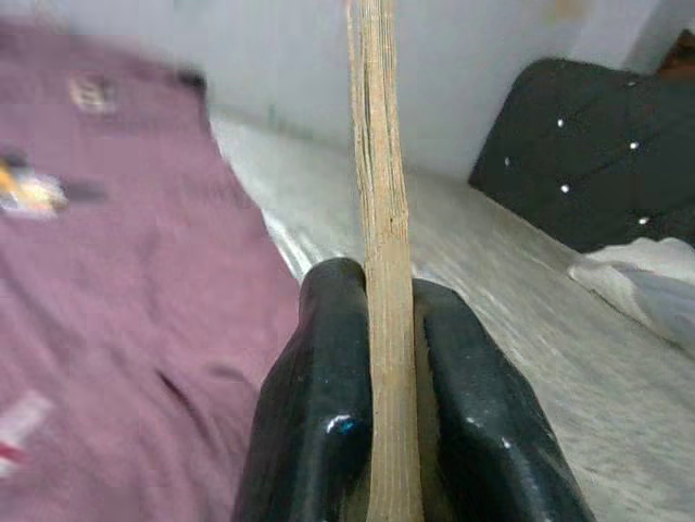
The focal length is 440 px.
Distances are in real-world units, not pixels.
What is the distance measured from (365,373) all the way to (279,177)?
907 mm

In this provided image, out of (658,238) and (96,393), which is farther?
(658,238)

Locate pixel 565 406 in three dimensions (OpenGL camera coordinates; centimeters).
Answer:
(25.6, -17.5, -52.3)

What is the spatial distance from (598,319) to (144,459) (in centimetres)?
87.2

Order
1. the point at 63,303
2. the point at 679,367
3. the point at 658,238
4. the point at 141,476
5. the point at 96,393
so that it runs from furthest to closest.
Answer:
the point at 658,238
the point at 679,367
the point at 63,303
the point at 96,393
the point at 141,476

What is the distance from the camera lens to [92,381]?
289 millimetres

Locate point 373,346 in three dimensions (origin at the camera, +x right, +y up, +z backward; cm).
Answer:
(0.4, -1.5, -7.8)

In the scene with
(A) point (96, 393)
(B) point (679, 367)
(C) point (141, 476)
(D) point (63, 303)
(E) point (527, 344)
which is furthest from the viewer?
(B) point (679, 367)

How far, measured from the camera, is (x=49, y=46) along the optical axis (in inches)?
37.77

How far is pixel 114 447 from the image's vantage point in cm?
25.4

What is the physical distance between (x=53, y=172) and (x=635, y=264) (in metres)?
1.116

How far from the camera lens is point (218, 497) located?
0.822ft

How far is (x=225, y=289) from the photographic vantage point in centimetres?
43.4

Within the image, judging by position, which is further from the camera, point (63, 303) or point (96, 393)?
point (63, 303)

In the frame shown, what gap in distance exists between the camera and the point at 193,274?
1.456ft

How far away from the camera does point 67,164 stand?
1.870 feet

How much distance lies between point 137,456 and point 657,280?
105.3 cm

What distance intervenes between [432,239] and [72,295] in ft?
2.353

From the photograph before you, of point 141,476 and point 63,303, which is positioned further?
point 63,303

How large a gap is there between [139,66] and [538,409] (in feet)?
4.100

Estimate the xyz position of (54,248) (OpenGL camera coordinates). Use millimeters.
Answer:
(-269, 9, -405)

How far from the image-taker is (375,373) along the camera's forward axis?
0.076m

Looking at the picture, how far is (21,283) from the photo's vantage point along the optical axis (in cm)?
34.6
